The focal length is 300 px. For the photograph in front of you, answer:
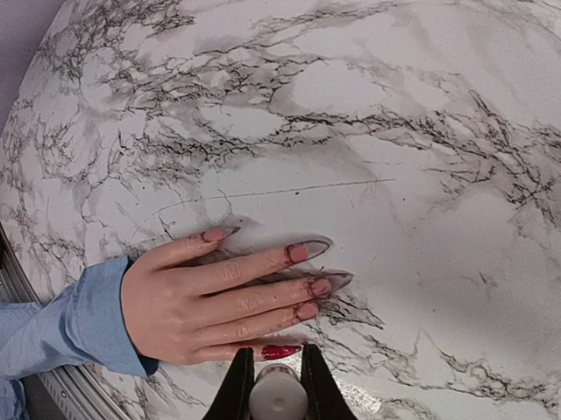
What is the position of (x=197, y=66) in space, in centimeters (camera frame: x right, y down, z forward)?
(-6.7, -12.5, 24.4)

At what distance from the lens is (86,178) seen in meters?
0.288

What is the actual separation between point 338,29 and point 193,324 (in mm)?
228

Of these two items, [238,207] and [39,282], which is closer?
[238,207]

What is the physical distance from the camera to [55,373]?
0.935 ft

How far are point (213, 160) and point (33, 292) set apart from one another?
1.146ft

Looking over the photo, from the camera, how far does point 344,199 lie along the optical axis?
0.179 m

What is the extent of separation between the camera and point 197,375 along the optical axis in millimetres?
201

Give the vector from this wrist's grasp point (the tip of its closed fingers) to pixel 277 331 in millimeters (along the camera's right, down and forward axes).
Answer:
(1, 23, 79)

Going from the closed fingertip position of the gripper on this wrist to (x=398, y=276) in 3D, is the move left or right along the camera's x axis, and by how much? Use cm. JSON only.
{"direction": "right", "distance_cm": 7.0}

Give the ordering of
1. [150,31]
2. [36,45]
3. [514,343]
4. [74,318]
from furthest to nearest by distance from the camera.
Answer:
1. [36,45]
2. [150,31]
3. [74,318]
4. [514,343]

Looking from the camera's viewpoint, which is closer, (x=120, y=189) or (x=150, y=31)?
(x=120, y=189)

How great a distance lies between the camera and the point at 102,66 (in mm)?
316

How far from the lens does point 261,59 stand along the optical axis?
0.715 feet

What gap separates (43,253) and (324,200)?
1.194 feet

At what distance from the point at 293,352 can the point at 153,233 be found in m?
0.144

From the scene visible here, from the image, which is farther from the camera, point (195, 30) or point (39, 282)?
point (39, 282)

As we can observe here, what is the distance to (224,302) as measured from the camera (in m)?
0.173

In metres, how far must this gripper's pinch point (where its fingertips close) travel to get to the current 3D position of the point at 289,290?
0.077

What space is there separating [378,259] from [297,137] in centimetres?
9.3

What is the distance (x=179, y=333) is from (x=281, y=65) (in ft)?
0.660

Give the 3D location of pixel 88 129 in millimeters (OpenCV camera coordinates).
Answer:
(-215, -91, 301)

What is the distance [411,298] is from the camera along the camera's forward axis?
0.510 feet

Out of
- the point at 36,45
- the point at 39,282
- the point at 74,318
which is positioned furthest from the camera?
the point at 36,45

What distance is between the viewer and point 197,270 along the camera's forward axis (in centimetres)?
18.0

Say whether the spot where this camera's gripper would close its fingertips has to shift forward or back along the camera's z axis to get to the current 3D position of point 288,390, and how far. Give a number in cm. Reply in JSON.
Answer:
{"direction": "back", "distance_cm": 2.7}

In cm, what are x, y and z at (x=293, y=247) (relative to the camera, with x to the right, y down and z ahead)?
(1.2, 2.3, 17.3)
